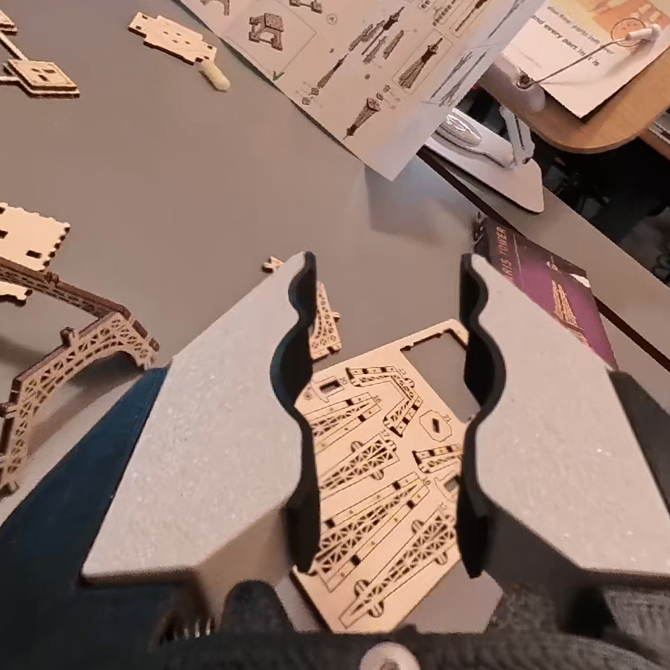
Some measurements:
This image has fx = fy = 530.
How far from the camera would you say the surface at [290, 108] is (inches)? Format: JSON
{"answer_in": 15.8}
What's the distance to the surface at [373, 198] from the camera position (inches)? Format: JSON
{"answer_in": 14.3}
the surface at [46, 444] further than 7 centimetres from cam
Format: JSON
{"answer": true}
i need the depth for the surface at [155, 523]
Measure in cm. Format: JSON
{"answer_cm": 7.1}
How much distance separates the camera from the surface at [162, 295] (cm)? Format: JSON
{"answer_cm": 22.5}
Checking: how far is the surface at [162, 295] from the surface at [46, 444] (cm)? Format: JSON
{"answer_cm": 7.6}
